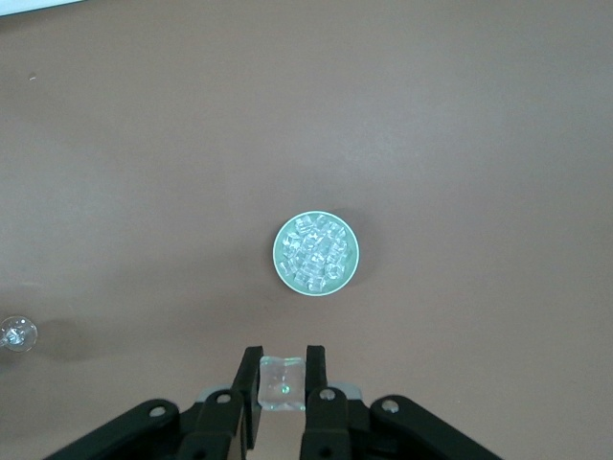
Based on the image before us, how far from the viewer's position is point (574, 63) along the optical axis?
57.7cm

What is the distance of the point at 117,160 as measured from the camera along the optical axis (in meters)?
0.623

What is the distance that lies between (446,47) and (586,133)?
0.867 feet

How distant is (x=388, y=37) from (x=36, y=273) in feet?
2.369

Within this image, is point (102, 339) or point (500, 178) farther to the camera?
point (102, 339)

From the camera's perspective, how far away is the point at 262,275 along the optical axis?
2.092 feet

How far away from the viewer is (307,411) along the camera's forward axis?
0.110 meters

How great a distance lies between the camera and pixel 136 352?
0.664 metres

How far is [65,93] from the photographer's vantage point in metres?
0.612

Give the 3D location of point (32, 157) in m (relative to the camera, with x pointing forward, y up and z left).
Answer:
(0.627, 0.126, 0.473)

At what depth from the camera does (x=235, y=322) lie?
65.0cm

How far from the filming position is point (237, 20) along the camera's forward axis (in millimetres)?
588

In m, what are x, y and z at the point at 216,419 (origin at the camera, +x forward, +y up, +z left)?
(0.106, -0.054, 0.026)

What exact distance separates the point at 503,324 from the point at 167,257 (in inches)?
23.25

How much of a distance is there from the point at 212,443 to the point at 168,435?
0.026 m

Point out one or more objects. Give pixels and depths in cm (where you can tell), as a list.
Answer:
- single clear ice cube [283, 381]
- green bowl [316, 253]: 59.0 cm

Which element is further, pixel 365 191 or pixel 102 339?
pixel 102 339
